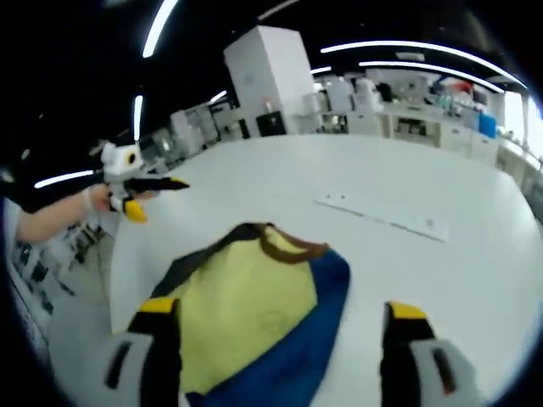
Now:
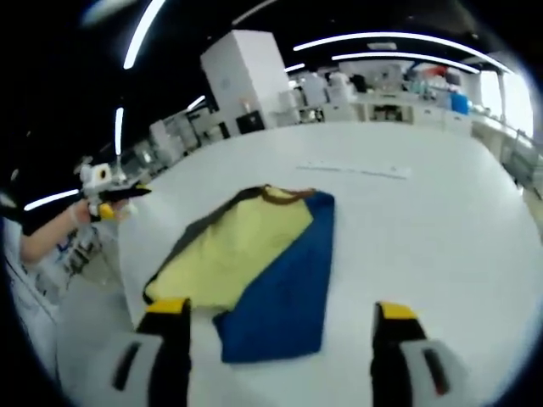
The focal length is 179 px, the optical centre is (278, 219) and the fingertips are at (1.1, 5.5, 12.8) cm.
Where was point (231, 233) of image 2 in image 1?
[218, 289]
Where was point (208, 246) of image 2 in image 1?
[190, 297]
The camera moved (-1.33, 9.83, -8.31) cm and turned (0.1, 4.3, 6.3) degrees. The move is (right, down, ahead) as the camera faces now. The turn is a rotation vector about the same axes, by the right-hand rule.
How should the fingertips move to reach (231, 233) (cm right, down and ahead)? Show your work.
In image 1: (218, 289)
Lens distortion: too large to triangulate
Estimated depth: about 33.7 cm
Right of the camera: about -9.2 cm
Down from the camera: about 2.7 cm
Offset = (right, down, depth) - fingertips = (-9.2, 2.7, 33.7) - (1.1, 5.5, 12.8) = (-10.3, -2.8, 20.9) cm
Between the fingers? no
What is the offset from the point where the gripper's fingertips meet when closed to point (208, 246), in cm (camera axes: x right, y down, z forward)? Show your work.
In image 1: (190, 297)
Lens distortion: too large to triangulate
Estimated depth: about 32.5 cm
Right of the camera: about -13.7 cm
Down from the camera: about 5.1 cm
Offset = (right, down, depth) - fingertips = (-13.7, 5.1, 32.5) - (1.1, 5.5, 12.8) = (-14.8, -0.4, 19.7) cm
Between the fingers? no
